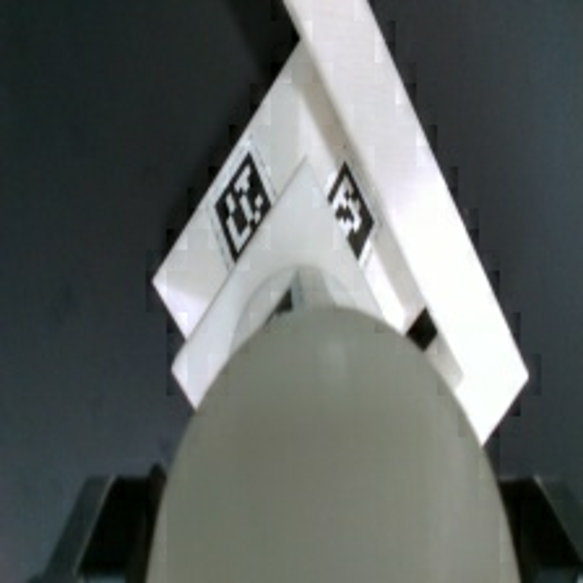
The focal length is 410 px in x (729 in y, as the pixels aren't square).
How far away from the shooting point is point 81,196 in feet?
0.591

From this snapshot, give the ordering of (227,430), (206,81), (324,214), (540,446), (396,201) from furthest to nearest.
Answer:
1. (540,446)
2. (206,81)
3. (396,201)
4. (324,214)
5. (227,430)

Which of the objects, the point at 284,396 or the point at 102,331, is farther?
the point at 102,331

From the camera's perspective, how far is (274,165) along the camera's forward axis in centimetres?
16.5

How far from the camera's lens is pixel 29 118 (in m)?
0.175

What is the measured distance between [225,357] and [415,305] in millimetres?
94

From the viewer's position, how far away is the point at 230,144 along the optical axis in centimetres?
17.9

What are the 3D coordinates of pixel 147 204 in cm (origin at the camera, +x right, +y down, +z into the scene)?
(-6.5, -2.0, 18.1)

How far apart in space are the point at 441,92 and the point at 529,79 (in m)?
0.039

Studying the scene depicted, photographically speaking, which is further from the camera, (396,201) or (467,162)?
(467,162)

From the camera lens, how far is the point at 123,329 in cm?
19.0

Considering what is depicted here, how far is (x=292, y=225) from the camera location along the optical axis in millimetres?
124

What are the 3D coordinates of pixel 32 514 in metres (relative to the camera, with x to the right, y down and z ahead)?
(-0.130, 0.063, 0.203)

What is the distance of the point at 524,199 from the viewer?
0.187m

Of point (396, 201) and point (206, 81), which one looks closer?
point (396, 201)

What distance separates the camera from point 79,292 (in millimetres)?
187

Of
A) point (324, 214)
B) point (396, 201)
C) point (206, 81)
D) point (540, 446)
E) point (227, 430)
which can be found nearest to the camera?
point (227, 430)

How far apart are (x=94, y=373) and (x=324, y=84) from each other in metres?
0.128

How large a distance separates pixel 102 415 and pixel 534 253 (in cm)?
20.7

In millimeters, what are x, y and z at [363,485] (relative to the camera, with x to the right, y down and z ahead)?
(11, 18, 65)

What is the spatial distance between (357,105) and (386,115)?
0.42 inches

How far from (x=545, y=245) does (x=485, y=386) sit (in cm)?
5.6

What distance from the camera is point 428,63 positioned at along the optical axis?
176mm
